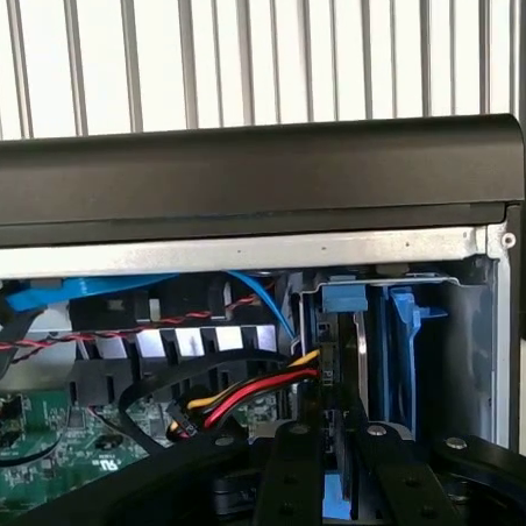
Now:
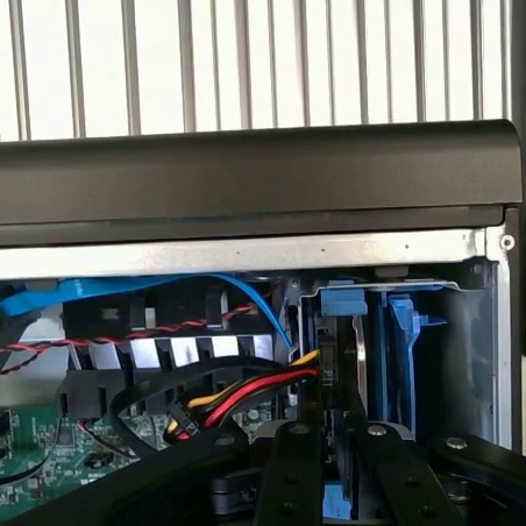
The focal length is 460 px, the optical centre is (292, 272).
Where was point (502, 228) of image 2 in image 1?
[503, 226]
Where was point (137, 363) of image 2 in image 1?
[143, 352]
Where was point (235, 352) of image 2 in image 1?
[239, 343]
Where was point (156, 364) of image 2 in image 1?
[162, 354]
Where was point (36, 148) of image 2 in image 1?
[38, 147]
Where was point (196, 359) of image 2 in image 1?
[200, 350]
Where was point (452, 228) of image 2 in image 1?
[453, 226]
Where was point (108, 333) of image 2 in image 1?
[114, 324]
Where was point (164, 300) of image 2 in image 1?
[168, 290]
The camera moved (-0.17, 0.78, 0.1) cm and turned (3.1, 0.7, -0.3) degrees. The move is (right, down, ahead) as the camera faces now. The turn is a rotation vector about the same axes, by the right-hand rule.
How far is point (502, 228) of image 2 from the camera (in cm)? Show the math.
Match in image 1: (503, 226)
Lens distortion: small
With the camera's turn undone = (503, 226) rotated by (-3.1, -0.7, 0.3) degrees = (496, 252)
Disparity in y = 252 − 228 = 24 px
Pixels from centre = 252 − 272 = -20 px
Depth = (focal length × move down − pixels from centre × move ahead) / disparity = (460 × 0.78 − (-20) × 0.1) / 24 = (358.8 − (-2)) / 24 = 360.8 / 24 = 15.0 cm
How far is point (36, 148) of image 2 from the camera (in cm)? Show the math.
Match in image 1: (38, 147)
Lens distortion: small
With the camera's turn undone = (38, 147) rotated by (-3.1, -0.7, 0.3) degrees = (35, 171)
Disparity in y = 171 − 148 = 23 px
Pixels from centre = 171 − 272 = -101 px
Depth = (focal length × move down − pixels from centre × move ahead) / disparity = (460 × 0.78 − (-101) × 0.1) / 23 = (358.8 − (-10.1)) / 23 = 368.9 / 23 = 16.0 cm
